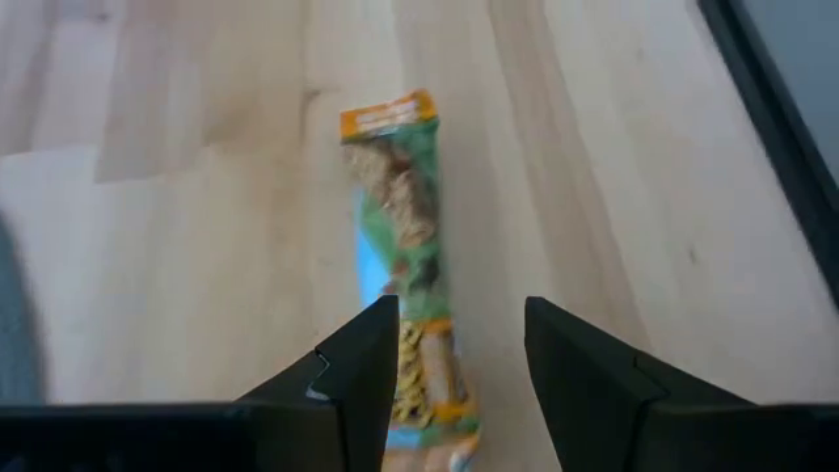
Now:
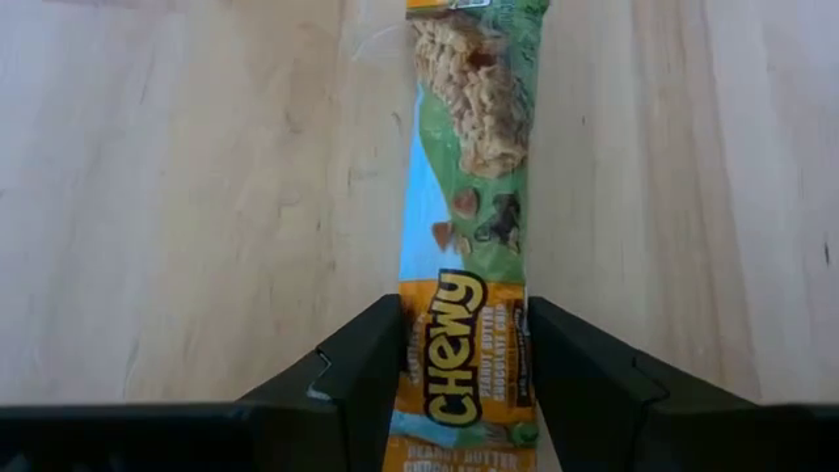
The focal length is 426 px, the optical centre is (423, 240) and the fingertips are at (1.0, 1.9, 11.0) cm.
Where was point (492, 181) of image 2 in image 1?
[416, 250]
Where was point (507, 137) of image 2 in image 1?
[423, 217]
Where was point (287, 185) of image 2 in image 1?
[279, 272]
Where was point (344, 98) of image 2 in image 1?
[309, 207]
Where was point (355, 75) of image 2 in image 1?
[314, 189]
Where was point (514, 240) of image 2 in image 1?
[437, 288]
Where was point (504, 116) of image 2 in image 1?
[418, 203]
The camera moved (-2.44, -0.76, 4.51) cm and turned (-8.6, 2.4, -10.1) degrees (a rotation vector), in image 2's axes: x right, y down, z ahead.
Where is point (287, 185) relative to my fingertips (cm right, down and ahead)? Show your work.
Match in image 1: (279, 272)
Lens distortion: small
Without the rotation = (279, 272) rotated by (8.6, -2.4, 10.1) degrees = (260, 180)
Parallax in x = 260 − 287 = -27 px
Pixels from centre = 260 − 423 = -163 px
Depth = (focal length × move right − pixels from centre × move ahead) / parallax = (426 × (-2.44) − (-163) × 4.51) / (-27) = (-1039.44 − (-735.13)) / (-27) = -304.31 / (-27) = 11.3 cm
Right of the camera = (x − centre x) × depth / focal length = (287 − 423) × 11.3 / 426 = -3.6 cm
Down from the camera = (y − centre y) × depth / focal length = (185 − 240) × 11.3 / 426 = -1.5 cm
From the fingertips = (right, down, depth) − fingertips = (-3.6, -1.5, 11.3) − (1.0, 1.9, 11.0) = (-4.6, -3.4, 0.3) cm
Between the fingers? no
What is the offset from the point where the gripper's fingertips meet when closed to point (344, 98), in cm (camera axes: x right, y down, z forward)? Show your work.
Match in image 1: (309, 207)
Lens distortion: small
Without the rotation = (309, 207) rotated by (8.6, -2.4, 10.1) degrees = (300, 119)
Parallax in x = 300 − 344 = -44 px
Pixels from centre = 300 − 423 = -123 px
Depth = (focal length × move right − pixels from centre × move ahead) / parallax = (426 × (-2.44) − (-123) × 4.51) / (-44) = (-1039.44 − (-554.73)) / (-44) = -484.71 / (-44) = 11.0 cm
Right of the camera = (x − centre x) × depth / focal length = (344 − 423) × 11.0 / 426 = -2.0 cm
Down from the camera = (y − centre y) × depth / focal length = (98 − 240) × 11.0 / 426 = -3.7 cm
From the fingertips = (right, down, depth) − fingertips = (-2.0, -3.7, 11.0) − (1.0, 1.9, 11.0) = (-3.0, -5.6, 0.0) cm
Between the fingers? no
